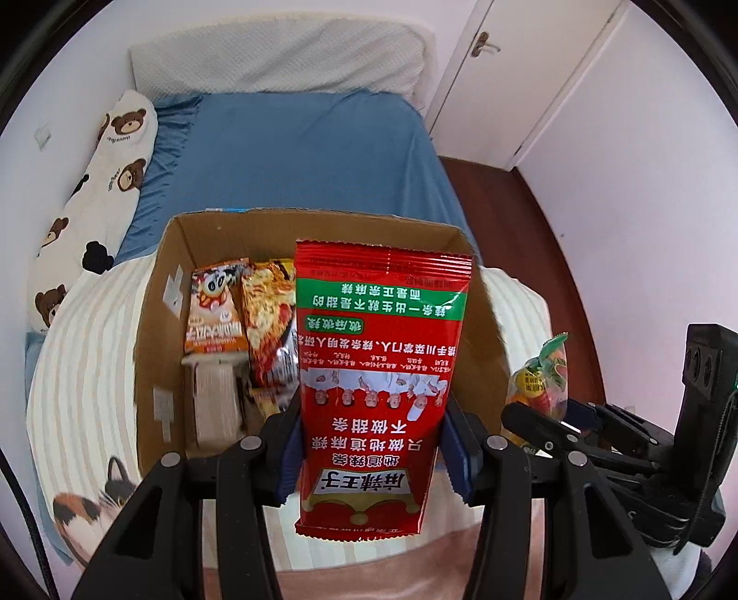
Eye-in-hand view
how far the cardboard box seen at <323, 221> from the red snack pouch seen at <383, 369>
25.1 cm.
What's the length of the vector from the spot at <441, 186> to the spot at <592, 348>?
155.4 cm.
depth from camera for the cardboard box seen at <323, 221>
30.4 cm.
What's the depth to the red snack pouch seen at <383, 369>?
9.2 cm.
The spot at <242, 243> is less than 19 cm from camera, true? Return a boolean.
False
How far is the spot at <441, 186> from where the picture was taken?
94.8 cm.
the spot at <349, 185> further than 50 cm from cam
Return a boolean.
True
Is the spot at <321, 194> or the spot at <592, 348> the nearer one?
The spot at <321, 194>.
